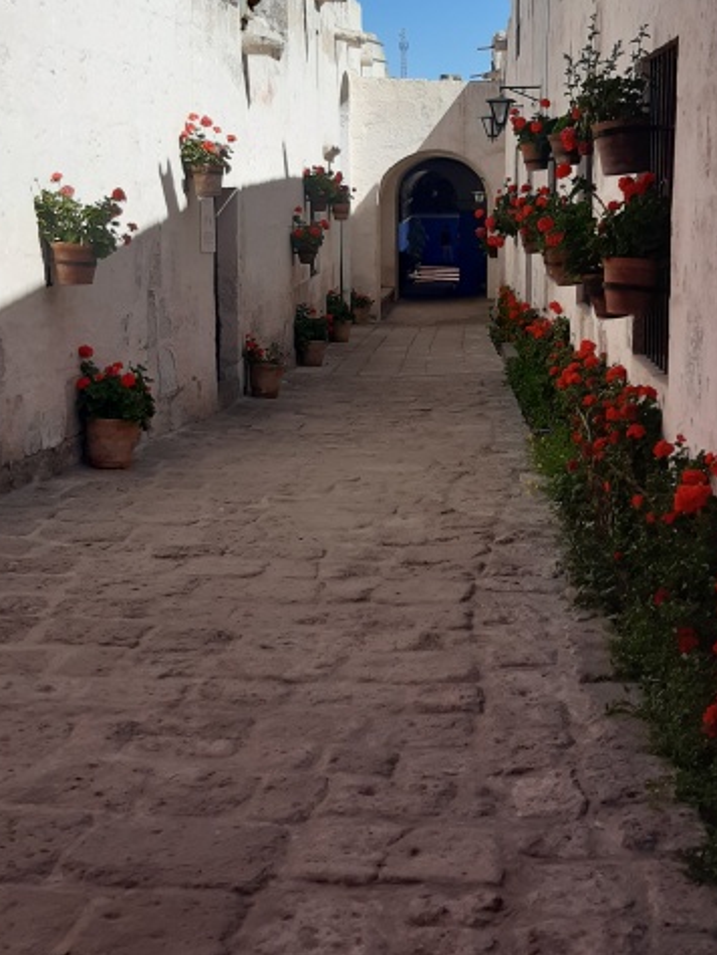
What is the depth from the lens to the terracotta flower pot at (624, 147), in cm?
572.3
